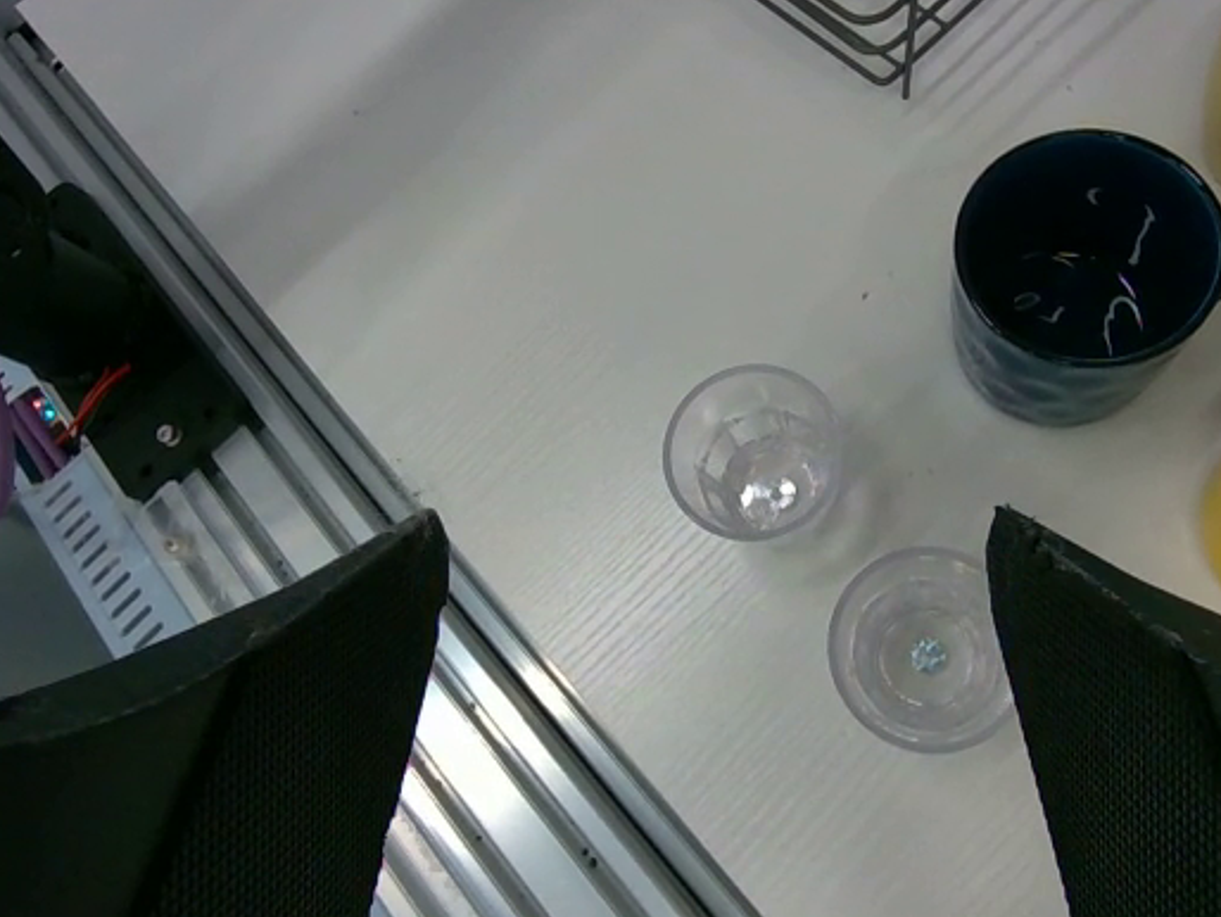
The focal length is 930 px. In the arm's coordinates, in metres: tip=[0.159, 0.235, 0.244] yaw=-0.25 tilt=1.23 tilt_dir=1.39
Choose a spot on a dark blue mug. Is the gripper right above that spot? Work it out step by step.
Dark blue mug: at (1101, 248)
Spot straight below the gripper: (833, 657)
Gap right in the picture ≈ 0.114 m
Gap up in the picture ≈ 0.149 m
Picture right, in the arm's axes = (cos(yaw), sin(yaw)) = (cos(-0.25), sin(-0.25)) = (0.969, -0.247)
Picture up, in the arm's axes = (-sin(yaw), cos(yaw)) = (0.247, 0.969)
Move = gap right * picture right + gap up * picture up = 0.114 * (0.969, -0.247) + 0.149 * (0.247, 0.969) = (0.147, 0.116) m
Target = tip + move = (0.159, 0.235) + (0.147, 0.116) = (0.306, 0.351) m
Length of the move = sqrt(0.147^2 + 0.116^2) = 0.187 m
Lined up (within 0.02 m)? 0.187 >= 0.02, so no
